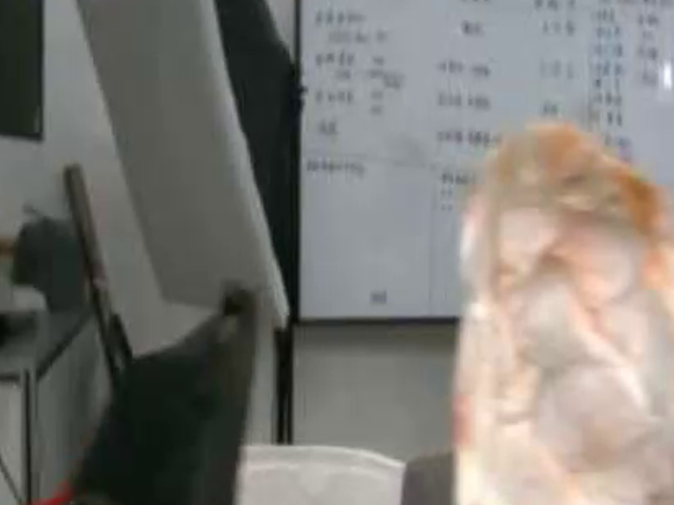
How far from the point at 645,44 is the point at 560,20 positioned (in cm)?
34.0

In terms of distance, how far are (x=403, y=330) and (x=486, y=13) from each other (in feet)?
3.174

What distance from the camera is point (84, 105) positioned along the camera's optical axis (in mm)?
2828

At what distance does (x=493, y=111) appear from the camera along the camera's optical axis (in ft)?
9.587

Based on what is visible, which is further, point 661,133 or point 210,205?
point 661,133

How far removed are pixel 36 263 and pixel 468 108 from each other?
1.518m

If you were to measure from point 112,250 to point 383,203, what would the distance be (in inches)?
39.03

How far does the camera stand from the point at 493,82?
2917 millimetres

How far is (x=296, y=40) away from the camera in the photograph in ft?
9.297

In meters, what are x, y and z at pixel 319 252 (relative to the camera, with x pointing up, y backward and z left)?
(-0.002, -2.988, 0.060)

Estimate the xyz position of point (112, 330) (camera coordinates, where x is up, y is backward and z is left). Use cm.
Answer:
(-20.0, -270.9, 75.3)

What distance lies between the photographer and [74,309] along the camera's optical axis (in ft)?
8.616

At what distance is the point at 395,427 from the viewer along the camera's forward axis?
10.558 ft

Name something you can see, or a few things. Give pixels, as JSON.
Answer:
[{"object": "crumpled white tissue", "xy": [565, 420]}]

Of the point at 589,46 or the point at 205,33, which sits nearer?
the point at 205,33

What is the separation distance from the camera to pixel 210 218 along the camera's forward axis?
1799 millimetres

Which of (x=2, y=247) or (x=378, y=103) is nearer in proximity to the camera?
(x=2, y=247)

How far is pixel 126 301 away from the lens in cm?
290.6
